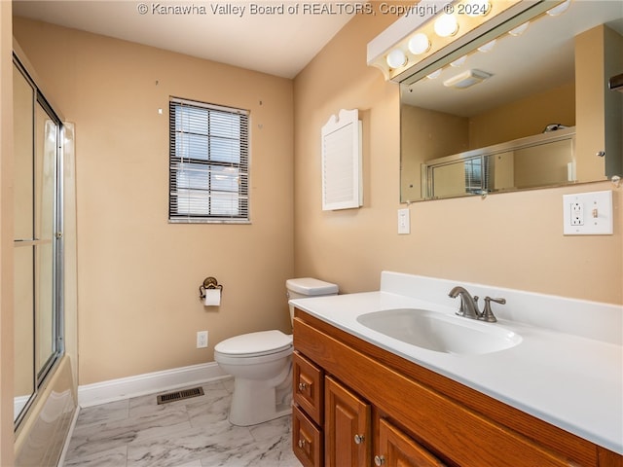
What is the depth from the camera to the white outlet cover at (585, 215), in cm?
93.6
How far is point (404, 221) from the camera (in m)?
1.585
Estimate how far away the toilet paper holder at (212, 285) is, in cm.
242.6
